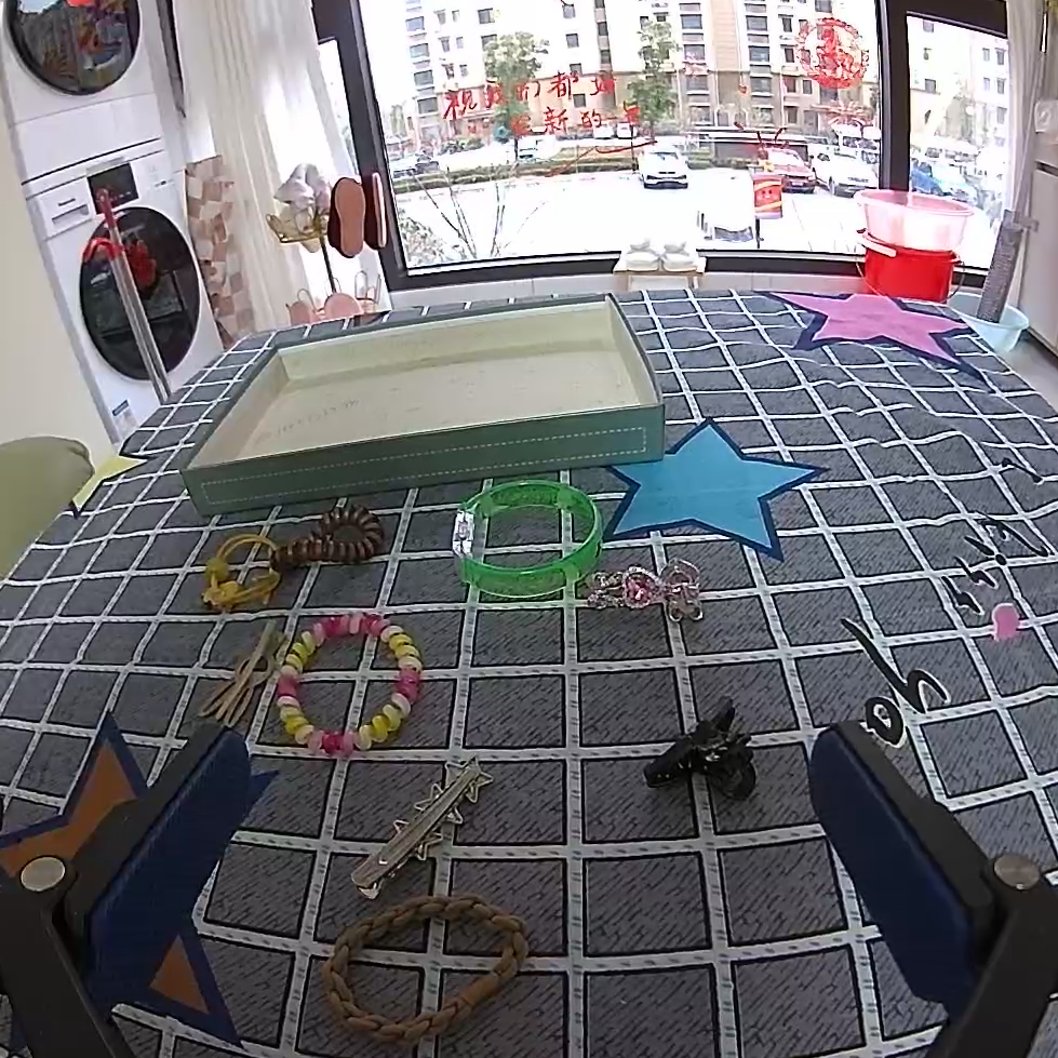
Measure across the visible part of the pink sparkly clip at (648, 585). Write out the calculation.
Actual size ≈ 5.0 cm
Edge pixels: (591, 578), (702, 592)
Size in the image = √((702 - 591)² + (592 - 578)²) = 112 px
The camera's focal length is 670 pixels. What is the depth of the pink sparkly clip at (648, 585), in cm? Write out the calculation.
Depth = focal length × actual size / size in the image = 670 × 5.0 / 112 = 29.9 cm
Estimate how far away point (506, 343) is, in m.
0.52
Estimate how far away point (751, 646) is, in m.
0.25
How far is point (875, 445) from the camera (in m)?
0.36
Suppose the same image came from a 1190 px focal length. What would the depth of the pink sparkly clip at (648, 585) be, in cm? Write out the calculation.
Depth = focal length × actual size / size in the image = 1190 × 5.0 / 112 = 53.1 cm
